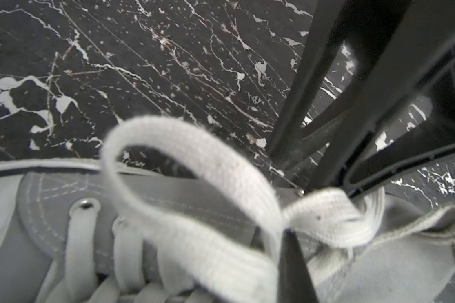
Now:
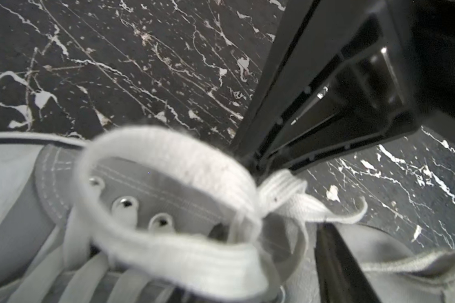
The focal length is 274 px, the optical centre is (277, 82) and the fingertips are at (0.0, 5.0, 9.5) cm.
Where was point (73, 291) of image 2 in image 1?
out of view
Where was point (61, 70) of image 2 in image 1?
[81, 75]
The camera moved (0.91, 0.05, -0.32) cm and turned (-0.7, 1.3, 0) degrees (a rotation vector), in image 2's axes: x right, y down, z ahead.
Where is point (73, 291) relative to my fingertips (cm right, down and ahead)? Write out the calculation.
Same point in image 1: out of view, so can't triangulate
Depth by eye ≈ 9.4 cm
Right of the camera ≈ -7.0 cm
Down from the camera ≈ 6.8 cm
Offset = (right, down, depth) − fingertips = (-7.0, 6.8, 9.4) − (0.0, 5.0, 9.5) = (-7.0, 1.8, -0.1) cm
Would the fingertips close on that exact spot? no
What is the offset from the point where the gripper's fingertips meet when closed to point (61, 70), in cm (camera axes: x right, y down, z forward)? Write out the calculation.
Same point in image 1: (81, 75)
Lens distortion: small, but non-square pixels can throw off triangulation
Depth by eye ≈ 16.4 cm
Right of the camera = (x − centre x) × depth ÷ focal length = (61 − 277) × 16.4 ÷ 274 = -12.9 cm
Down from the camera = (y − centre y) × depth ÷ focal length = (70 − 82) × 16.4 ÷ 274 = -0.7 cm
Offset = (right, down, depth) − fingertips = (-12.9, -0.7, 16.4) − (0.0, 5.0, 9.5) = (-12.9, -5.7, 6.9) cm
Would the fingertips close on that exact spot? no
